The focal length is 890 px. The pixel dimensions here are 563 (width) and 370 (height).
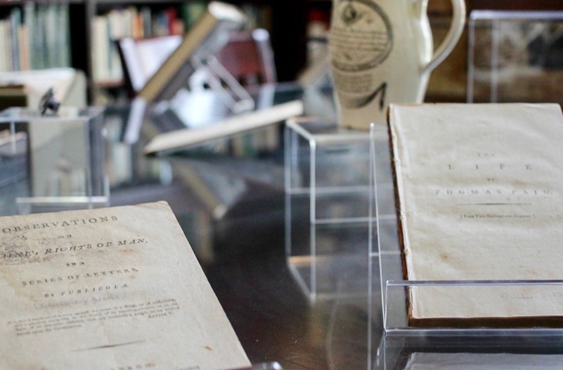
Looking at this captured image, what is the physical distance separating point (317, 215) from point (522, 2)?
0.64m

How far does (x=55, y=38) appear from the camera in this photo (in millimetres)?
3725

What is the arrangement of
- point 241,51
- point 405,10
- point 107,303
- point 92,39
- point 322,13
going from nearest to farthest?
point 107,303
point 405,10
point 241,51
point 92,39
point 322,13

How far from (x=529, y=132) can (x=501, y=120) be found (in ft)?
0.08

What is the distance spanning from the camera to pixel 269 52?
9.31 feet

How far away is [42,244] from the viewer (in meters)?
0.55

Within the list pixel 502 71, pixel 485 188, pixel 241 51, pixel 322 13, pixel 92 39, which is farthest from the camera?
pixel 322 13

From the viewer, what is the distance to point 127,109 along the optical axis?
2022 mm

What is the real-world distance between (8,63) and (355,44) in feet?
9.50

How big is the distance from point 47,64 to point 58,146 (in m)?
2.78

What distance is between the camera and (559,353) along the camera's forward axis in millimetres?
571

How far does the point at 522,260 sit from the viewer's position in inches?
23.8

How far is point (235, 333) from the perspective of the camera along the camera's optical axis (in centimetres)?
57

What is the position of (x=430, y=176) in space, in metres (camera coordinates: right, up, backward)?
(0.11, 0.01, -0.66)

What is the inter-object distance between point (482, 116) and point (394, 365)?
0.24 meters

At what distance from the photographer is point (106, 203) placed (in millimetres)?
1010

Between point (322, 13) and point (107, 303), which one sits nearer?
point (107, 303)

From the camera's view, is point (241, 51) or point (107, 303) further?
point (241, 51)

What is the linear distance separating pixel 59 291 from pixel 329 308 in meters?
0.23

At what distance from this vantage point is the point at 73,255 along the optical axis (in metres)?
0.54

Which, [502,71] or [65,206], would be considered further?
[502,71]

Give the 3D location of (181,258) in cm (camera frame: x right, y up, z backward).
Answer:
(-6, -5, -57)

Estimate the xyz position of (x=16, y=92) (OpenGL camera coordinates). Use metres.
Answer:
(-0.35, 0.12, -1.19)
